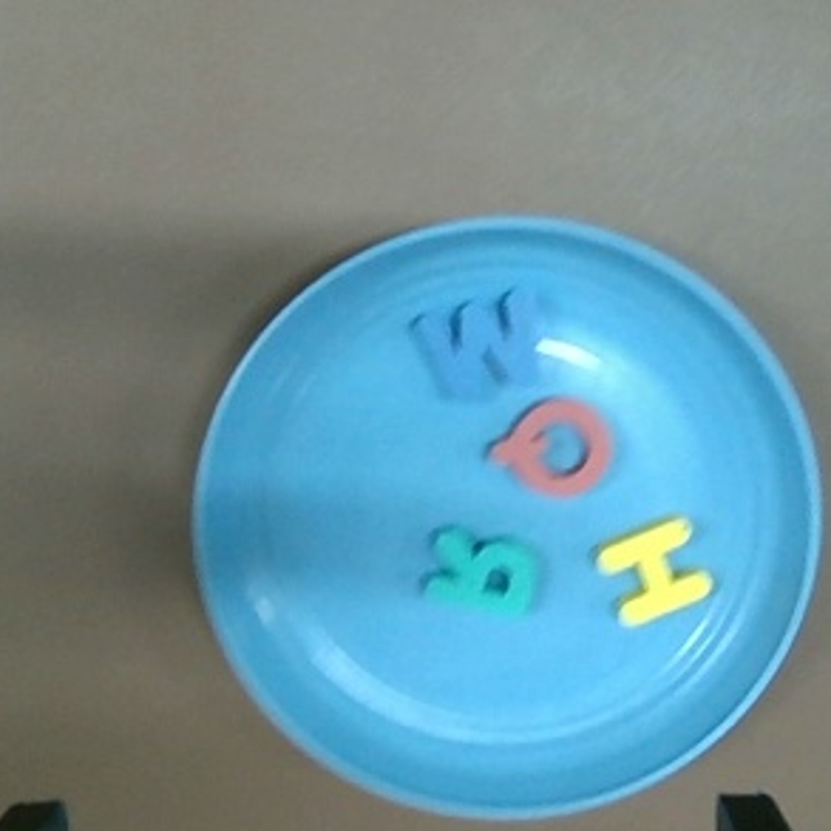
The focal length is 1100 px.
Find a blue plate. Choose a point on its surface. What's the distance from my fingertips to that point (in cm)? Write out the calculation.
Where the fingertips would meet: at (396, 812), depth ≈ 16.4 cm
Blue plate: at (509, 520), depth ≈ 36.7 cm
Ahead = object depth − fingertip depth = 36.7 − 16.4 = 20.3 cm
Right of the fingertips ≈ 2.4 cm
Down from the fingertips ≈ -2.4 cm
Straight-line distance = √(ahead² + right² + down²) = √(20.3² + 2.4² + (-2.4)²) = 20.6 cm
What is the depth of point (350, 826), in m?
0.393
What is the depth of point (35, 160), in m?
0.351
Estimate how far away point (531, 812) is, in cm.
36.3
